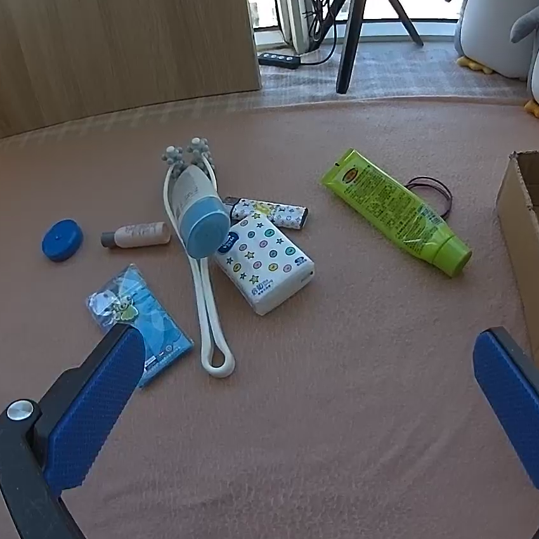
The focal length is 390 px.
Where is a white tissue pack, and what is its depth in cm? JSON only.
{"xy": [264, 267], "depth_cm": 29.3}
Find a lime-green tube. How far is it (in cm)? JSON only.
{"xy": [394, 213], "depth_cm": 32.9}
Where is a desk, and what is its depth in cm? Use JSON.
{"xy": [369, 409], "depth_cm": 24.0}
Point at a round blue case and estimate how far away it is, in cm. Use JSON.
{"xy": [61, 240], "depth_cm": 35.6}
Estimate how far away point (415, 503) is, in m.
0.192
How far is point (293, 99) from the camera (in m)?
0.494
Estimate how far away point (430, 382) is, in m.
0.247
